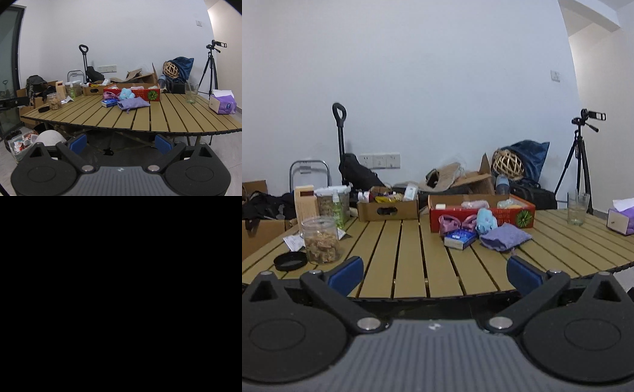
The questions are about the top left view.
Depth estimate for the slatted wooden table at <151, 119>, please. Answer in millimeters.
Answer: 395 mm
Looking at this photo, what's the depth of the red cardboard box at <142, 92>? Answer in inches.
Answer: 24 in
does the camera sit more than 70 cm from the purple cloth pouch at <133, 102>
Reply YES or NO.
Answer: NO
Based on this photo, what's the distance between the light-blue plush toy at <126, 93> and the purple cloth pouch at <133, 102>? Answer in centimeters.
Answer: 9 cm
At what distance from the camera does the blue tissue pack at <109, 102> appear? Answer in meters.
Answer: 0.54 m
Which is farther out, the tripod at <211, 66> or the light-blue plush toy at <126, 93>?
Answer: the tripod
